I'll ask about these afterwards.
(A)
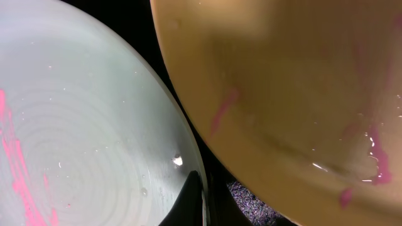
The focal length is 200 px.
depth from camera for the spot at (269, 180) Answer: 8.4 centimetres
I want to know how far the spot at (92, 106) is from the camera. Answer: 10.3 centimetres
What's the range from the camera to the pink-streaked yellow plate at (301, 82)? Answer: 8.1 centimetres
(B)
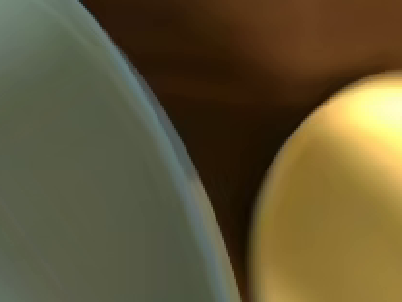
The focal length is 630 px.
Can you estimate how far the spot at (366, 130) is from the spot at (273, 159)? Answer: 5.0 centimetres
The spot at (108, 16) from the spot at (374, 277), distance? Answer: 18.2 centimetres
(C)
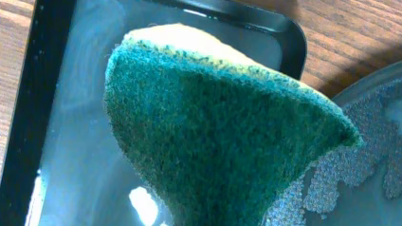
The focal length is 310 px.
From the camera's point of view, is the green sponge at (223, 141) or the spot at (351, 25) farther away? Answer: the spot at (351, 25)
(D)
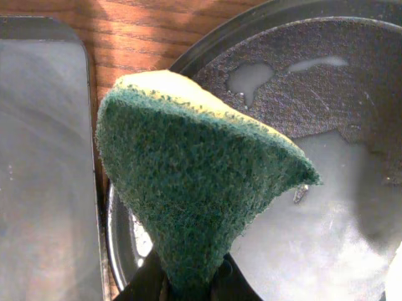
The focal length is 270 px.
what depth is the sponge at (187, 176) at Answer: 6.5 centimetres
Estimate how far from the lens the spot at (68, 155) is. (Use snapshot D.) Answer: 20.8 centimetres
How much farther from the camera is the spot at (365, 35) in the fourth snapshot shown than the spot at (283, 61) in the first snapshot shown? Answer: 12.9 centimetres
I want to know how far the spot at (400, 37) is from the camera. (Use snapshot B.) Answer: 35.5 centimetres
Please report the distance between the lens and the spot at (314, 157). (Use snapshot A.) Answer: 8.6 centimetres
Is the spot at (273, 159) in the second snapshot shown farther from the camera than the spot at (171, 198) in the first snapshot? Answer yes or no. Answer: yes
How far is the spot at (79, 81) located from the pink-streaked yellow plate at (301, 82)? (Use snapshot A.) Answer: 10.3 centimetres
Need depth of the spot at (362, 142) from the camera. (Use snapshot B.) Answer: 31.5 centimetres
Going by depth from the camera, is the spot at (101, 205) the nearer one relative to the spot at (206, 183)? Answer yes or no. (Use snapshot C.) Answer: no
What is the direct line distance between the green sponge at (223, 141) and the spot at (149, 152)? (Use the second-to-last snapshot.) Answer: 1.6 centimetres
